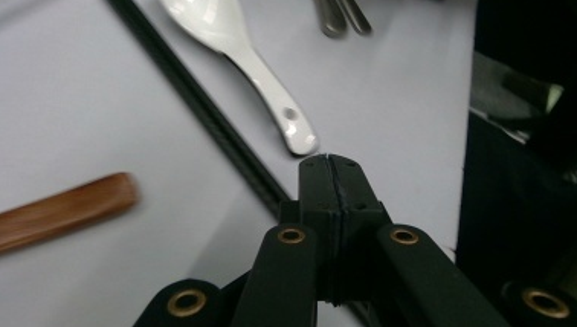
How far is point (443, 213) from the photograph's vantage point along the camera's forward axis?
15.9cm

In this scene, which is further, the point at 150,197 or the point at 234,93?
the point at 234,93

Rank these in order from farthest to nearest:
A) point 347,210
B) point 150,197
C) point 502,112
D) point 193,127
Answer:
point 502,112
point 193,127
point 150,197
point 347,210

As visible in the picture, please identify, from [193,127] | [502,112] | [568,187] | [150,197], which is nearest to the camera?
[150,197]

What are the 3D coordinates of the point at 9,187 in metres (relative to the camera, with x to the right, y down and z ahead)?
(-0.102, 0.009, 0.123)

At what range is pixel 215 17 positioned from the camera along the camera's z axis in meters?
0.185

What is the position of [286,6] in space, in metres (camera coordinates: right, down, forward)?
(-0.001, -0.107, 0.224)

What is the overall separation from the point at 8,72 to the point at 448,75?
24.7 cm

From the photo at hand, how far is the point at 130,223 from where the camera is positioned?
0.411 feet

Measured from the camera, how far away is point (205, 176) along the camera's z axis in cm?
14.3

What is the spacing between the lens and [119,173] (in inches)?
5.06

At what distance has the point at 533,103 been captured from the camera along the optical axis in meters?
1.076

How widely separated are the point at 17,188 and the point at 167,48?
93 mm

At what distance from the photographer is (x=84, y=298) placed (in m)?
0.109

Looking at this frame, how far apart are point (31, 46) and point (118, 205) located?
0.101 meters

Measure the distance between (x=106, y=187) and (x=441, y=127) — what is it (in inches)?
6.91

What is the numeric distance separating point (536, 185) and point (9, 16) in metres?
0.381

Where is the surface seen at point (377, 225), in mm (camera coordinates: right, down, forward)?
(21, 15, 78)

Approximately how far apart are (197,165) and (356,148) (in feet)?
0.259

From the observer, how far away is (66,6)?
17.9 centimetres

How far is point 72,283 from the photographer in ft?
0.364

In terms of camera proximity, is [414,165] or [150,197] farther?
[414,165]

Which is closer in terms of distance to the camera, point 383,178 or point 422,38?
point 383,178
